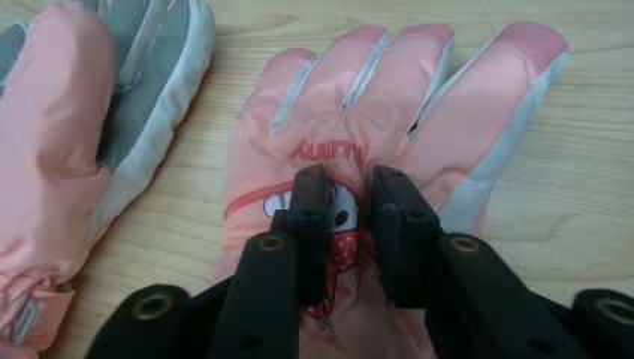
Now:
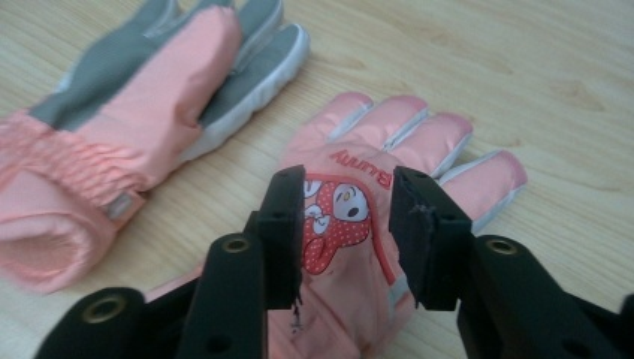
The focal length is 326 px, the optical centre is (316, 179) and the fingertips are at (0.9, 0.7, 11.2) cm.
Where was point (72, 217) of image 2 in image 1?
out of view
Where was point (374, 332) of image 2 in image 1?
out of view
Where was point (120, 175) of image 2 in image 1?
[5, 281]
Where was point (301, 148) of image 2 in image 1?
[246, 149]
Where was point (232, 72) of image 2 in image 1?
[127, 86]
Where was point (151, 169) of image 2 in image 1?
[52, 253]
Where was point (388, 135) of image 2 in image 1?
[344, 90]
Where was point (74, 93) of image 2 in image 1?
out of view
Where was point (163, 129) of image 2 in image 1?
[37, 195]
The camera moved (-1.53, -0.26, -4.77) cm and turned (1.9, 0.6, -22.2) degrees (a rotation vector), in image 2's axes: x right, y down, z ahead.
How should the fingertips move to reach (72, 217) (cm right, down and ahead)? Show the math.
Match in image 1: out of view, so can't triangulate
Estimated depth ≈ 13.5 cm
Right of the camera = (x - centre x) × depth / focal length = (72 - 316) × 13.5 / 326 = -10.1 cm
Down from the camera = (y - centre y) × depth / focal length = (217 - 179) × 13.5 / 326 = 1.6 cm
From the fingertips = (right, down, depth) - fingertips = (-10.1, 1.6, 13.5) - (0.9, 0.7, 11.2) = (-11.0, 0.9, 2.3) cm
If I closed now, would that point be between the fingertips? no
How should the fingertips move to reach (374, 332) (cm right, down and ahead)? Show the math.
Match in image 1: out of view, so can't triangulate
Estimated depth ≈ 12.3 cm
Right of the camera = (x - centre x) × depth / focal length = (374 - 316) × 12.3 / 326 = 2.2 cm
Down from the camera = (y - centre y) × depth / focal length = (332 - 179) × 12.3 / 326 = 5.8 cm
From the fingertips = (right, down, depth) - fingertips = (2.2, 5.8, 12.3) - (0.9, 0.7, 11.2) = (1.3, 5.1, 1.1) cm
If I closed now, would that point be between the fingertips? no
